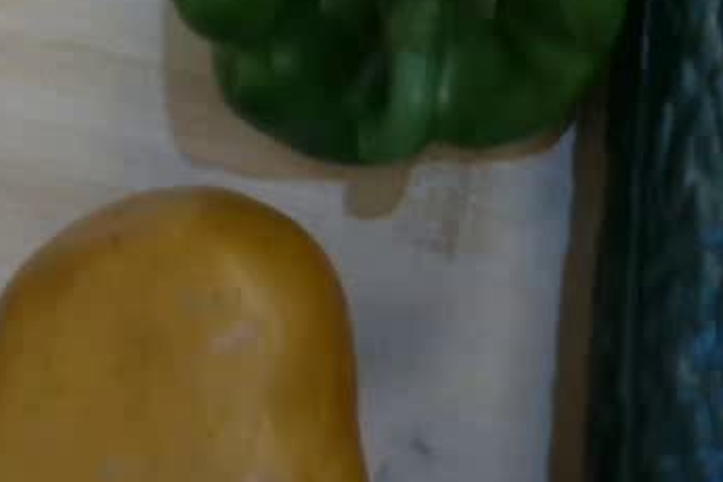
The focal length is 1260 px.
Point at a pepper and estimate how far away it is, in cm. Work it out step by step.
Position in the image: (371, 38)
Endpoints: (210, 40), (612, 40)
Size in pixels = 612 - 210 = 402 px
Actual size ≈ 5.9 cm
Distance from the camera = focal length * actual size / size in pixels = 1260 * 5.9 / 402 = 18.5 cm
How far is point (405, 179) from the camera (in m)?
0.220
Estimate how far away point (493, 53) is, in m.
0.194
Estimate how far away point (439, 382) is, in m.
0.214
